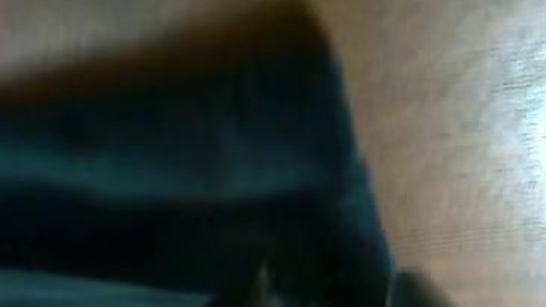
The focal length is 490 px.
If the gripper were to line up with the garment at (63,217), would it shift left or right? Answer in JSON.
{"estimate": "left"}
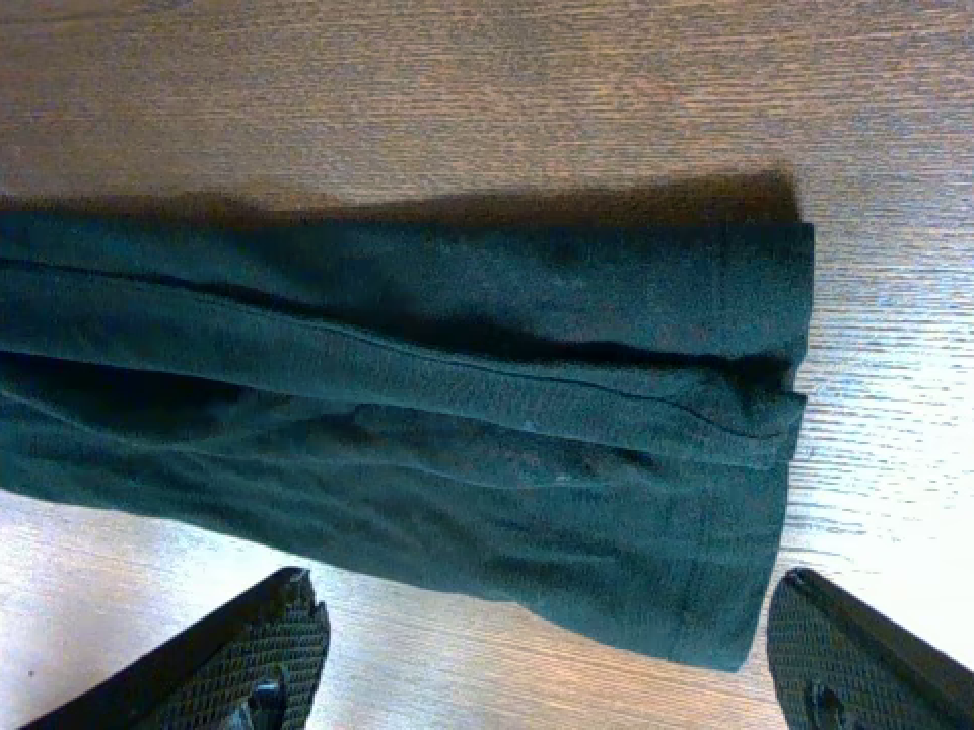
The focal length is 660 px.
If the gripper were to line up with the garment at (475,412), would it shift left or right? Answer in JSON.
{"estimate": "left"}
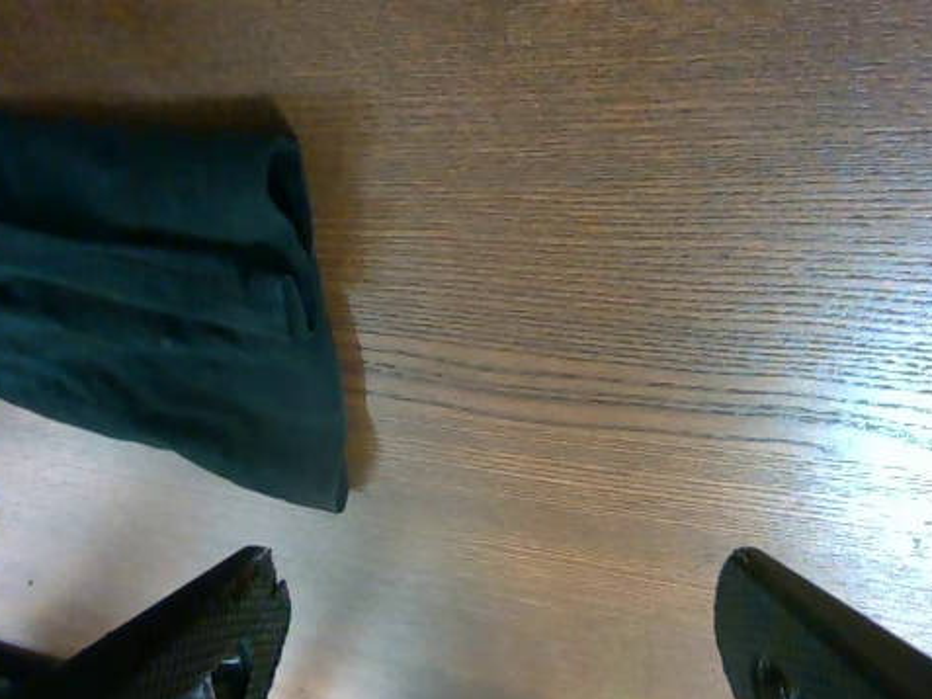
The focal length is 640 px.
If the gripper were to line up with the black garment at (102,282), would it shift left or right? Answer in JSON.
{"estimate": "left"}
